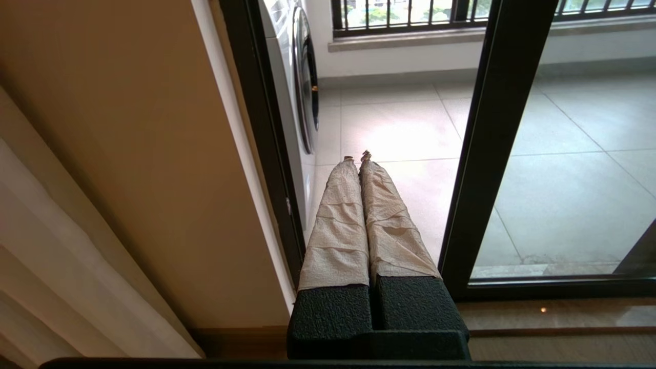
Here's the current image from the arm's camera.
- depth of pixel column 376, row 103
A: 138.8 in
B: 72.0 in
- B
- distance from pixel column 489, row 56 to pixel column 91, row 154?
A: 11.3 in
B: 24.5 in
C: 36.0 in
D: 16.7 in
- B
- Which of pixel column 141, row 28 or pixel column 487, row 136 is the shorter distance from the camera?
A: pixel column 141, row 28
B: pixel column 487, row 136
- A
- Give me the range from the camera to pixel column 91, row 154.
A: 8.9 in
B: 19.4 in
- B
